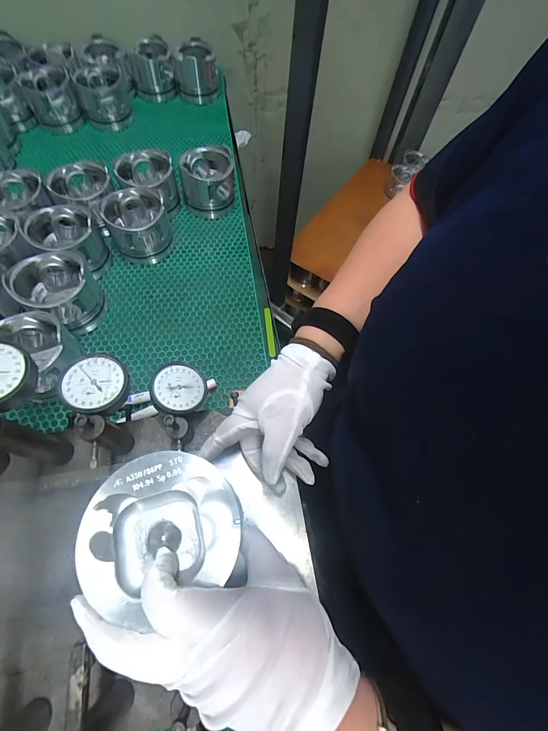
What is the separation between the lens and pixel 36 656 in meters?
0.256

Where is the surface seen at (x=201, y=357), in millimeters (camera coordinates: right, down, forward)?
(-118, -14, 522)

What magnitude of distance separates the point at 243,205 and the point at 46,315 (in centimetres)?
45.6

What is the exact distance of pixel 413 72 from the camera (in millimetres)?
1386

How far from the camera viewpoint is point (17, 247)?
1.673 feet

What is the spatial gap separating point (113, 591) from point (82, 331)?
1.427 ft

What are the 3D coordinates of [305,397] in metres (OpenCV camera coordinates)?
(0.026, 0.026, 0.262)

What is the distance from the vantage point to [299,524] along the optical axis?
305 millimetres

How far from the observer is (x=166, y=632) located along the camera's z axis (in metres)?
0.179

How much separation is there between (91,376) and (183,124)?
94.8 centimetres

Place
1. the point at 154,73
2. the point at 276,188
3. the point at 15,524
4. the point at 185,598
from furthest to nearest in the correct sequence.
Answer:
the point at 276,188, the point at 154,73, the point at 15,524, the point at 185,598

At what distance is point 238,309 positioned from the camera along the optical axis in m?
0.568

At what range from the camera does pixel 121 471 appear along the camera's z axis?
0.731ft

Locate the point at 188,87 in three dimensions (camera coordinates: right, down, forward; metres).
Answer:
(-0.244, -0.791, 0.909)

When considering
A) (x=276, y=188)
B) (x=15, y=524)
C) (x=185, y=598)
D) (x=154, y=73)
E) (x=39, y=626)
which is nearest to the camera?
(x=185, y=598)

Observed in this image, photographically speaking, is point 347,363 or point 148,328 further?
point 148,328

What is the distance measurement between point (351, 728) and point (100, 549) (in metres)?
0.178

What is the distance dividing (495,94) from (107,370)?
79.17 inches

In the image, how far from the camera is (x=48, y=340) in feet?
1.519

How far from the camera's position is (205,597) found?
0.616 feet

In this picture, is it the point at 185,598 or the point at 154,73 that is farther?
the point at 154,73

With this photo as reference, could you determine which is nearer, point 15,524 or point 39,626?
point 39,626

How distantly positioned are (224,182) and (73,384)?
526 mm
